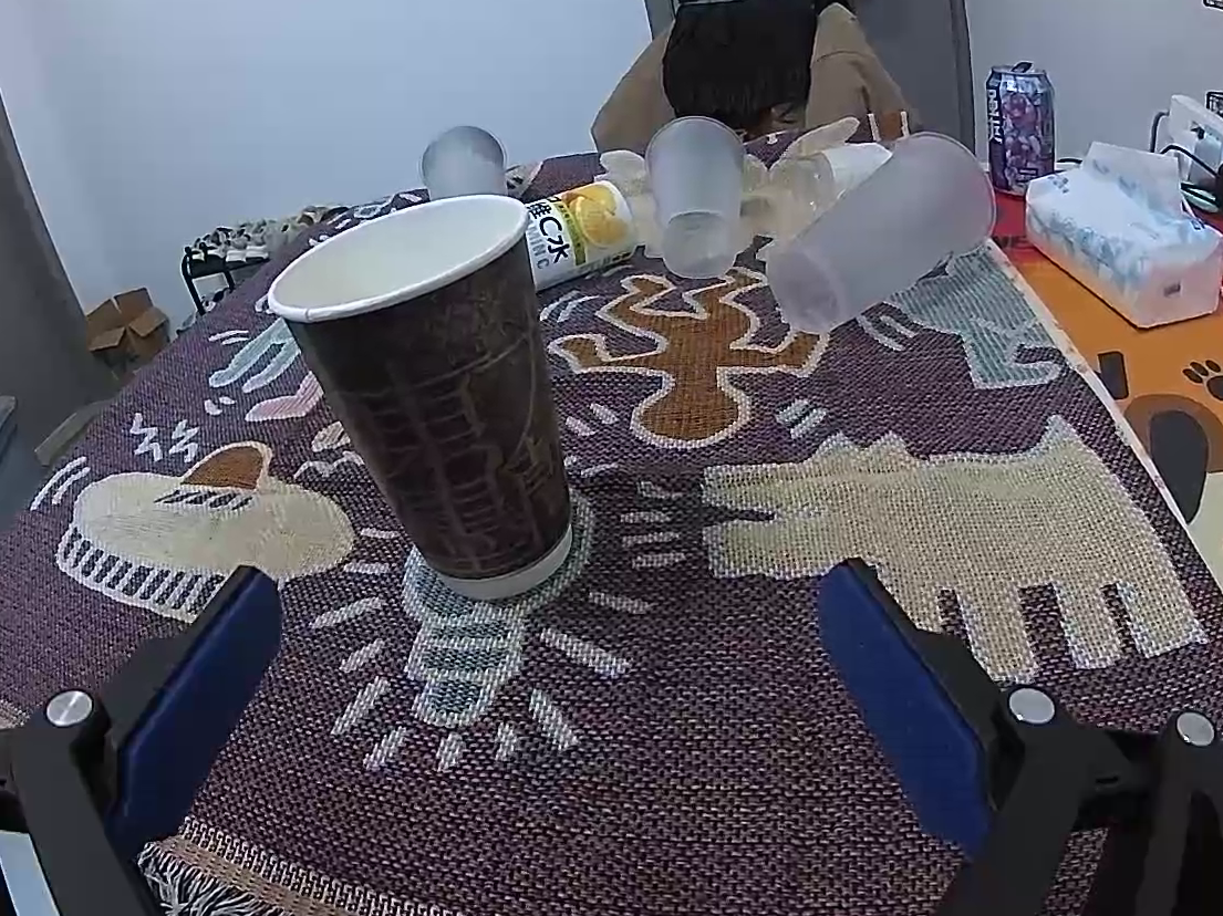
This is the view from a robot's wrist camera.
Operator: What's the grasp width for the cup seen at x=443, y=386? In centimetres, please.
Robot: roughly 7.0 centimetres
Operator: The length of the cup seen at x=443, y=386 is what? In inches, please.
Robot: roughly 5.5 inches
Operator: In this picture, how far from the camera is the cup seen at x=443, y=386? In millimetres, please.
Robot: roughly 196 millimetres
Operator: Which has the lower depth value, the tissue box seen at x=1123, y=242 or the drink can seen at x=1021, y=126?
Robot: the tissue box
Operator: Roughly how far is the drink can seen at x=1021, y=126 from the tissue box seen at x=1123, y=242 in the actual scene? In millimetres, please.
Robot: roughly 215 millimetres
